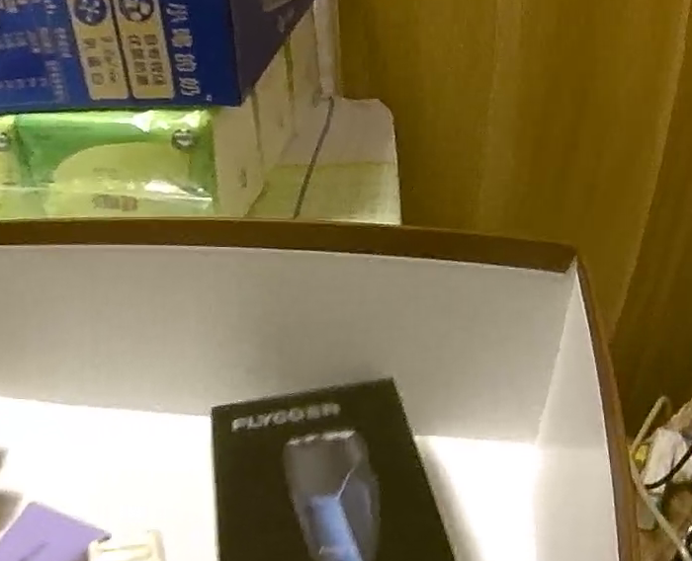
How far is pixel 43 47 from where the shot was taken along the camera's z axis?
15.61 inches

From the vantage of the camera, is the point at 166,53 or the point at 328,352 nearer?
the point at 328,352

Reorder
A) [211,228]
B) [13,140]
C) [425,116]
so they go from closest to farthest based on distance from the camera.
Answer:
[211,228] < [13,140] < [425,116]

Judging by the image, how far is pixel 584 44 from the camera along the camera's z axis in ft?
1.949

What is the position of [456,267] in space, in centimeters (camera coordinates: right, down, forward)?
(4.2, -0.6, 27.9)

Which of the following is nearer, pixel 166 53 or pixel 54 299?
pixel 54 299

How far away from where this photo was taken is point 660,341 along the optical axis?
0.804 m

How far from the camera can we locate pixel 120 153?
419 mm

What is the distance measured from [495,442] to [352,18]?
388 millimetres

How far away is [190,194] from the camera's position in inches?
16.86

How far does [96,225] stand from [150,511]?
130mm

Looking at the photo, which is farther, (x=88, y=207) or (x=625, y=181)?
(x=625, y=181)

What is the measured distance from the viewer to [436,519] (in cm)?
24.4

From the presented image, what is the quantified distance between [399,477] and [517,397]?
8.1 cm

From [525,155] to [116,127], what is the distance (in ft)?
1.276

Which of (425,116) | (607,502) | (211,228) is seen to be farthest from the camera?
(425,116)

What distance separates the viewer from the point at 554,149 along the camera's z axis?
65.9cm

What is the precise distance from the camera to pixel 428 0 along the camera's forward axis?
57.5 cm

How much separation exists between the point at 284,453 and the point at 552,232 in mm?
509

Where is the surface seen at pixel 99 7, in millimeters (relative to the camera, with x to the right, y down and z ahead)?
(-129, -156, 376)

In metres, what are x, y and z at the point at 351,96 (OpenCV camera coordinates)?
(0.007, -0.159, 0.628)

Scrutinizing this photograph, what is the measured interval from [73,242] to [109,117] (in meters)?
0.150

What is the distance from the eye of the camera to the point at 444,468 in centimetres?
32.8
